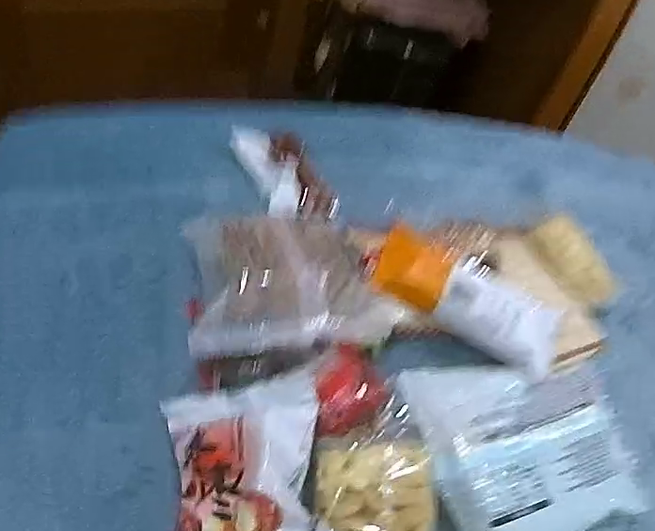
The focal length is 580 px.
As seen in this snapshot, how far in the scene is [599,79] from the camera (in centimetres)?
89.1

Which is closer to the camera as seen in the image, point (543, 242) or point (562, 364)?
point (562, 364)

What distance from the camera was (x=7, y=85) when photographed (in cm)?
135.2

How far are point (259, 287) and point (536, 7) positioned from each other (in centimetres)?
88.3

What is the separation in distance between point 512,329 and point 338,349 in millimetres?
111

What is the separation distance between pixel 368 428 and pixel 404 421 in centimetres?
2.3

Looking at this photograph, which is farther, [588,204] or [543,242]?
[588,204]

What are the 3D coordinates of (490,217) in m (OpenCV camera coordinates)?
(0.131, -0.041, 0.451)

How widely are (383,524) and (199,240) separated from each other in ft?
0.700

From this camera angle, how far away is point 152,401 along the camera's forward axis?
12.16 inches

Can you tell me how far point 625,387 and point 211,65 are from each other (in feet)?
4.599

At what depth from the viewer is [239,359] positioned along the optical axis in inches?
12.45

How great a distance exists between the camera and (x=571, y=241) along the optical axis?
0.409 m

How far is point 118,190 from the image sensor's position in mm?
387

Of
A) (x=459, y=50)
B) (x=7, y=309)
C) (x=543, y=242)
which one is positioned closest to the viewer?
(x=7, y=309)

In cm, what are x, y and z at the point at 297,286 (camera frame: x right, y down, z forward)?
(-1.5, 1.1, 29.9)

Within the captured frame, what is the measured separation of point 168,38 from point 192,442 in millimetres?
1423

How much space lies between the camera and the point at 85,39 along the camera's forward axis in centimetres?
140.3

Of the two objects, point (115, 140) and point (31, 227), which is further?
point (115, 140)

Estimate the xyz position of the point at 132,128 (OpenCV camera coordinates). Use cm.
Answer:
(-14.5, -11.1, 42.4)

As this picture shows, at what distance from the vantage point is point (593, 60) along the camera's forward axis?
0.836 metres

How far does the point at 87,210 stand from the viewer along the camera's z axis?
373 mm

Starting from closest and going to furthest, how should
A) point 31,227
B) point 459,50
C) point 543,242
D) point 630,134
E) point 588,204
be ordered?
point 31,227 < point 543,242 < point 588,204 < point 630,134 < point 459,50
